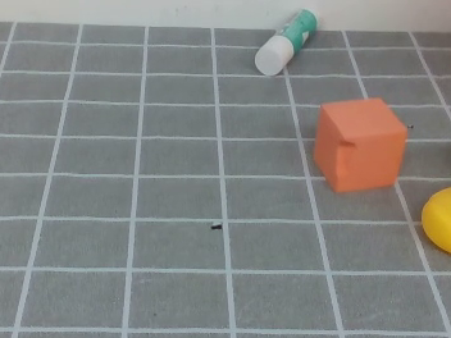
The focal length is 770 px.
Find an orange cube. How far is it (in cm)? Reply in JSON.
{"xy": [359, 133], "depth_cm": 40.8}
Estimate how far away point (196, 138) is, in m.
0.469
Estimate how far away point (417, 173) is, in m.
0.445
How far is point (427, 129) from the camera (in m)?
0.481
